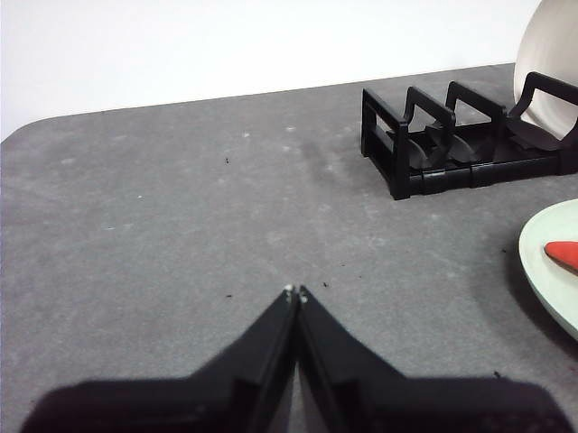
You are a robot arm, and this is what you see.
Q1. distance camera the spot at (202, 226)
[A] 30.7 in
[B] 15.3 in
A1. [B] 15.3 in

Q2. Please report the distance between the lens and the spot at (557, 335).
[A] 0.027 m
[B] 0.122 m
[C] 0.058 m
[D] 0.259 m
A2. [D] 0.259 m

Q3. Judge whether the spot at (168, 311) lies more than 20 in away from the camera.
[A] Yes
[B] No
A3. [B] No

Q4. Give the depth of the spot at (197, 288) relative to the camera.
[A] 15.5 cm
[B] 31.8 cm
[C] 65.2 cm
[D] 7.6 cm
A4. [B] 31.8 cm

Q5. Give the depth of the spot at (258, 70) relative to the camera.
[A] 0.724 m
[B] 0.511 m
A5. [A] 0.724 m

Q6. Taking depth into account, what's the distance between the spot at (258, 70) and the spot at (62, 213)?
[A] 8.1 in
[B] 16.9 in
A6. [B] 16.9 in

